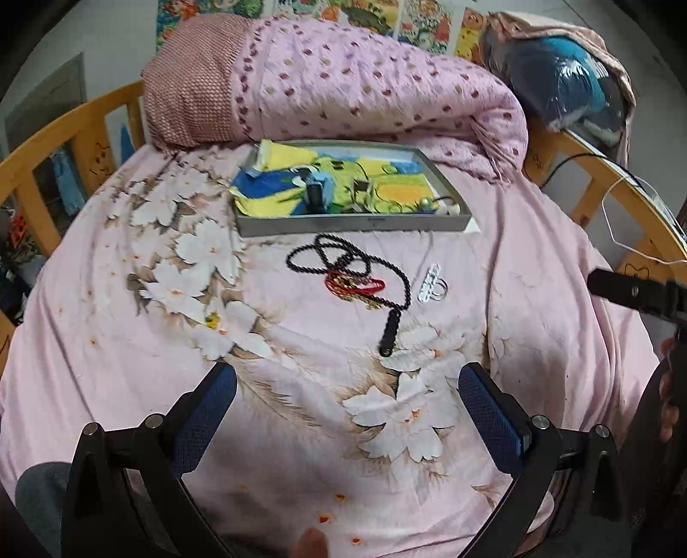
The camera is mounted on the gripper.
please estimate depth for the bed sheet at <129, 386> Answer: Approx. 17.5 cm
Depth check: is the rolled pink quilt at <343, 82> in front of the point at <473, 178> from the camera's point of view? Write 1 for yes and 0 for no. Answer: 1
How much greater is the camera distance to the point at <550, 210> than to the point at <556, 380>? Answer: Approx. 22.5 cm
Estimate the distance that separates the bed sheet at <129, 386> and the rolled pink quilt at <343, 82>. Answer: Approx. 57.8 cm
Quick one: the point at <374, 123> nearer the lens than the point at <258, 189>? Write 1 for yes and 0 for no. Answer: 0
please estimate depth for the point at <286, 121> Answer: Approx. 45.4 cm
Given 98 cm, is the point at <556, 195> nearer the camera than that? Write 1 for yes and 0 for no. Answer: 1
